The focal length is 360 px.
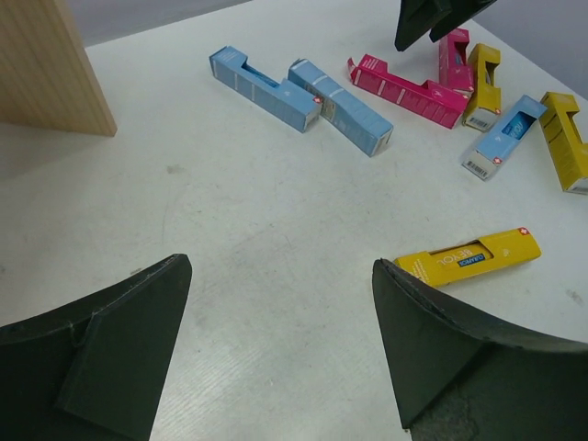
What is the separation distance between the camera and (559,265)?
41.7cm

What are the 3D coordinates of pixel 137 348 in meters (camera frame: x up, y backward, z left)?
(-0.035, -0.102, 0.044)

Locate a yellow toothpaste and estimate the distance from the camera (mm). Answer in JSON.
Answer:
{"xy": [469, 257], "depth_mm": 377}

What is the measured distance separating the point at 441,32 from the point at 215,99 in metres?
0.313

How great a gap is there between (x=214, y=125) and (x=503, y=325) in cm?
43.7

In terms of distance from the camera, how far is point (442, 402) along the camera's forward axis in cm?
8.0

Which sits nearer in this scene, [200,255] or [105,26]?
[200,255]

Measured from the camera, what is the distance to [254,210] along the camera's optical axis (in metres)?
0.408

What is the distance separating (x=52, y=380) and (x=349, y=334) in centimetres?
31.2

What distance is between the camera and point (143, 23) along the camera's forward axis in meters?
0.556

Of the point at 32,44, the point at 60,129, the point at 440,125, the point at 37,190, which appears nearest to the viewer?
the point at 32,44

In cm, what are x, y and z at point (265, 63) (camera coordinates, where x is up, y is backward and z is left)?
(23.9, -53.6, 4.0)

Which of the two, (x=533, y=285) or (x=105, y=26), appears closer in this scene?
(x=533, y=285)

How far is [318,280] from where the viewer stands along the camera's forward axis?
376 mm

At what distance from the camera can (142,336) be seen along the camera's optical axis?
10.5 centimetres

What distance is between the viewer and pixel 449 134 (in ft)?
1.653

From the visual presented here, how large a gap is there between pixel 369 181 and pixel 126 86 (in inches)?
13.66

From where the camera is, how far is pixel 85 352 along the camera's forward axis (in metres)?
0.077
